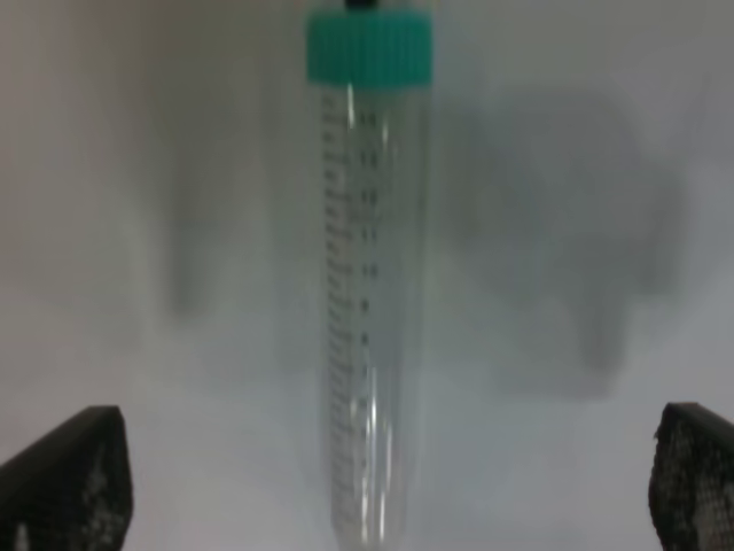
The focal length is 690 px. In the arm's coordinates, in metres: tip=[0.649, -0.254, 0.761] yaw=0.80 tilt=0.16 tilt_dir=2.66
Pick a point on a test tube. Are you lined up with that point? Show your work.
Test tube: at (369, 288)
Spot straight below the gripper: (391, 398)
Error right in the image ≈ -0.005 m
Error up in the image ≈ 0.025 m
Image right, in the arm's axes = (cos(yaw), sin(yaw)) = (cos(0.80), sin(0.80)) = (0.697, 0.717)
Image up, in the arm's axes = (-sin(yaw), cos(yaw)) = (-0.717, 0.697)
Move = error right * image right + error up * image up = -0.005 * (0.697, 0.717) + 0.025 * (-0.717, 0.697) = (-0.021, 0.014) m
Goal = tip + move = (0.649, -0.254) + (-0.021, 0.014) = (0.628, -0.240) m
Distance to move = sqrt((-0.021)^2 + 0.014^2) = 0.025 m
Lined up (within 0.02 m)? 0.025 >= 0.02, so no
